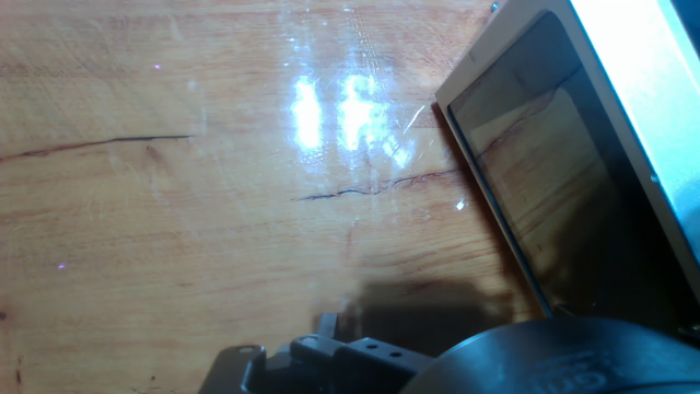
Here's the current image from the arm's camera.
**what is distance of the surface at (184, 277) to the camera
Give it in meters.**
0.429 m

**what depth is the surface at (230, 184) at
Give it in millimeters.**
427 mm

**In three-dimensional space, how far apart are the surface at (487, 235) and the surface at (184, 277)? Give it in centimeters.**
26.4 cm

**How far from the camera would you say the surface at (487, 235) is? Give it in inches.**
16.8 in

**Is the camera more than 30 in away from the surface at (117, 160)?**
no

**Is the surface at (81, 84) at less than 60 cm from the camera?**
yes

